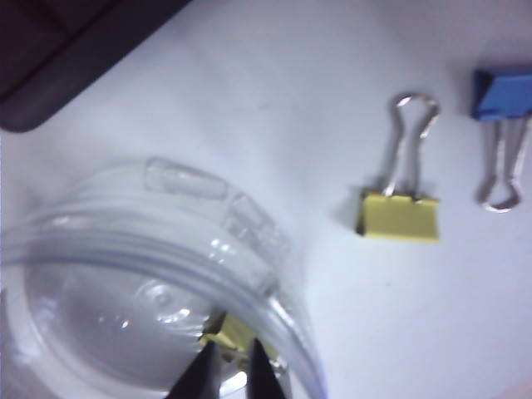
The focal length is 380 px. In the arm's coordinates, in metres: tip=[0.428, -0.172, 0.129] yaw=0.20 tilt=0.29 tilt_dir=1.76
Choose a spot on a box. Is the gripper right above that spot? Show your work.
Box: pixel (167, 250)
Spot straight below the gripper: (247, 281)
Gap right in the picture ≈ -0.027 m
Gap up in the picture ≈ 0.012 m
Picture right, in the arm's axes = (cos(yaw), sin(yaw)) = (cos(0.20), sin(0.20)) = (0.980, 0.199)
Picture up, in the arm's axes = (-sin(yaw), cos(yaw)) = (-0.199, 0.980)
Move = gap right * picture right + gap up * picture up = -0.027 * (0.980, 0.199) + 0.012 * (-0.199, 0.980) = (-0.029, 0.006) m
New position = tip + move = (0.428, -0.172) + (-0.029, 0.006) = (0.399, -0.166) m
Length of the move = sqrt((-0.029)^2 + 0.006^2) = 0.030 m
Lined up (within 0.02 m)? 0.030 >= 0.02, so no
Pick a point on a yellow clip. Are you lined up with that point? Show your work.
Yellow clip: pixel (226, 333)
Spot straight below the gripper: (247, 281)
Gap right in the picture ≈ -0.007 m
Gap up in the picture ≈ -0.020 m
Picture right, in the arm's axes = (cos(yaw), sin(yaw)) = (cos(0.20), sin(0.20)) = (0.980, 0.199)
Picture up, in the arm's axes = (-sin(yaw), cos(yaw)) = (-0.199, 0.980)
Move = gap right * picture right + gap up * picture up = -0.007 * (0.980, 0.199) + (-0.020) * (-0.199, 0.980) = (-0.003, -0.021) m
New position = tip + move = (0.428, -0.172) + (-0.003, -0.021) = (0.425, -0.193) m
Length of the move = sqrt((-0.003)^2 + (-0.021)^2) = 0.021 m
Lined up (within 0.02 m)? 0.021 >= 0.02, so no
